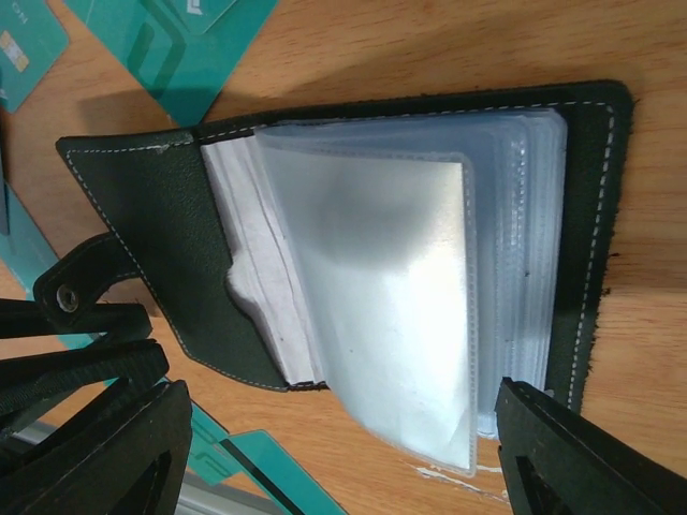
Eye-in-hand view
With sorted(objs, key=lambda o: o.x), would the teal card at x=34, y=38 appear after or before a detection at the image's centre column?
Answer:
before
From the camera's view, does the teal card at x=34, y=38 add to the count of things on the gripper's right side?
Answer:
no
